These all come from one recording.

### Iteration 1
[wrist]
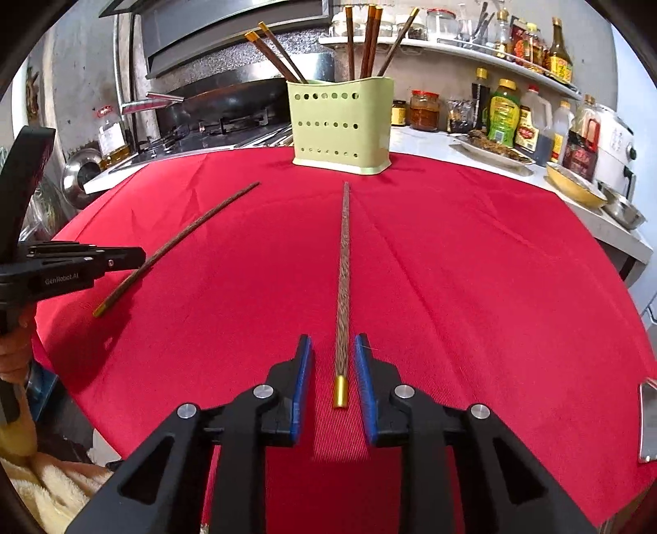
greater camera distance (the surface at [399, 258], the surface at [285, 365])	the surface at [399, 258]
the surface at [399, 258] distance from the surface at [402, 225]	5.0 cm

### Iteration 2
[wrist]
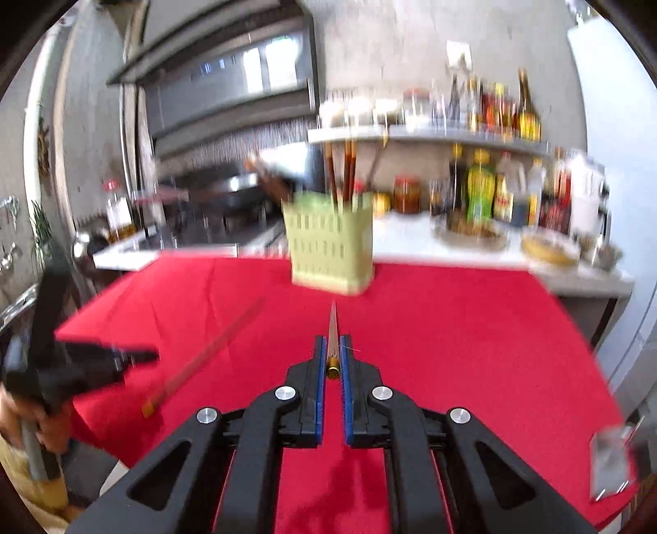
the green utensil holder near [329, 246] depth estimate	39.5 cm
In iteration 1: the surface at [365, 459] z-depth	9.1 cm
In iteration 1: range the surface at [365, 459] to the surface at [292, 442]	5.1 cm

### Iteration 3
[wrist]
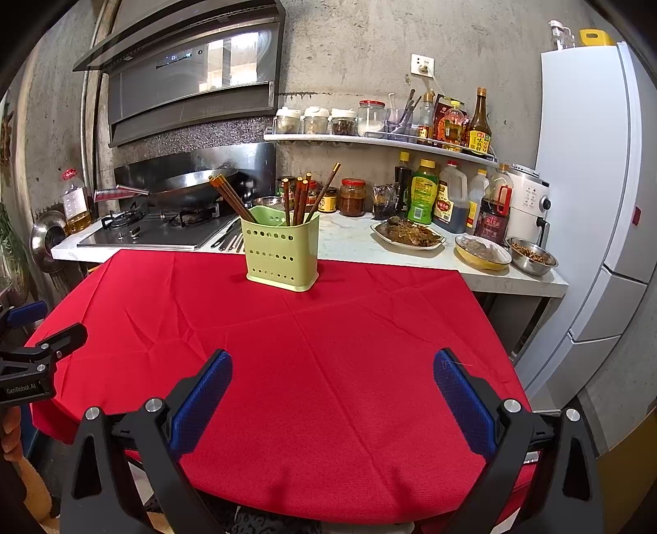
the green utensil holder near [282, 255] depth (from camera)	45.2 cm
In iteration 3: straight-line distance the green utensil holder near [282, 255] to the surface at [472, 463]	44.0 cm
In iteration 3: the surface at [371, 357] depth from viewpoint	35.4 cm
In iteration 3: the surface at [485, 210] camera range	70.5 cm
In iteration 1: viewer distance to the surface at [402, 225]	22.2 cm
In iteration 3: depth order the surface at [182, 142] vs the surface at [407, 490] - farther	the surface at [182, 142]
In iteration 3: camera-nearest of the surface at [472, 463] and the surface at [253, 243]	the surface at [472, 463]
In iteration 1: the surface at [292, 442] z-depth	6.2 cm
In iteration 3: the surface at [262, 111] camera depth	74.0 cm
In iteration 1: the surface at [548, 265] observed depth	17.8 cm
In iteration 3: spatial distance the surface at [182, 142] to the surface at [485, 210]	121.1 cm
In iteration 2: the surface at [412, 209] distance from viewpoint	78.5 cm
